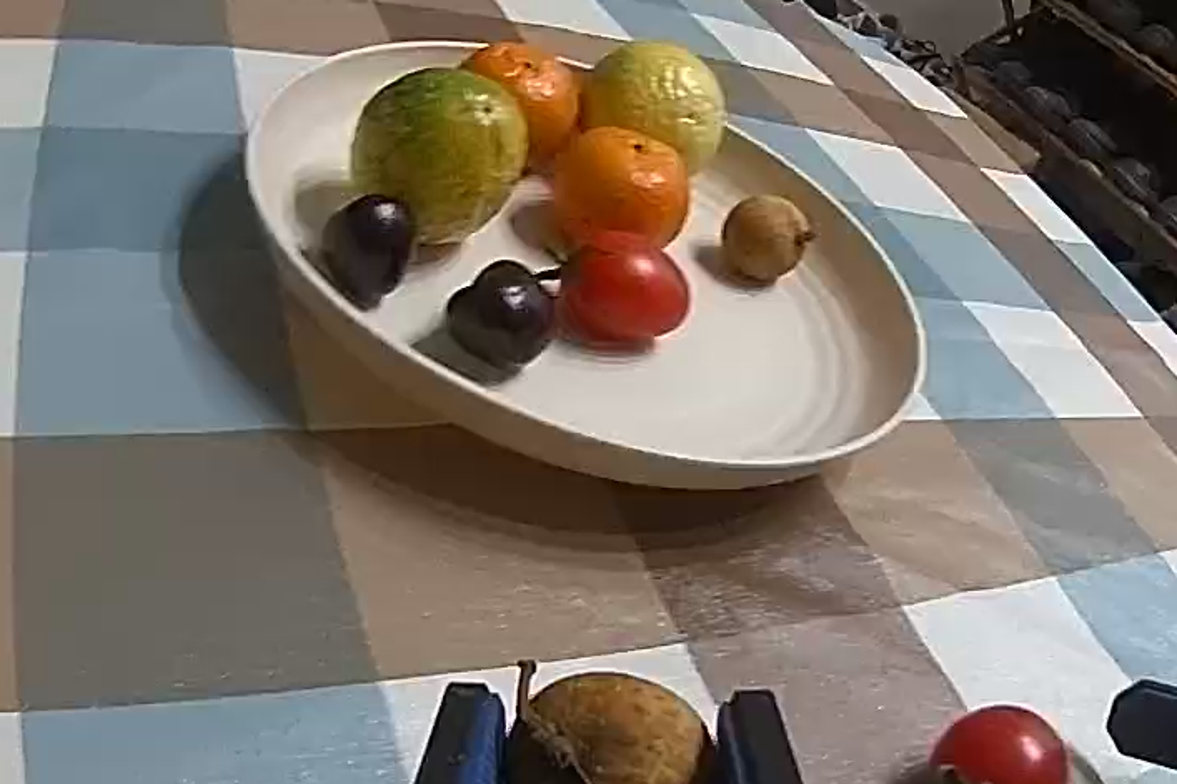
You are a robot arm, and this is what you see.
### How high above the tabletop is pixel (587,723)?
6.0 centimeters

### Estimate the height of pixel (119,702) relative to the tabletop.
0.0 centimeters

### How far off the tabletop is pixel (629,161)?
3.6 centimeters

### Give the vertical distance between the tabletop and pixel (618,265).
2.7 centimeters

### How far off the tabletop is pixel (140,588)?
0.0 centimeters

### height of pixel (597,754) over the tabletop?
6.0 centimeters

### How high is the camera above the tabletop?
15.7 centimeters

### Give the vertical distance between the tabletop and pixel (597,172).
3.1 centimeters

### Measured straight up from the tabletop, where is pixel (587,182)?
2.7 centimeters

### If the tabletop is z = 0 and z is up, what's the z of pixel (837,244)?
2.0 centimeters

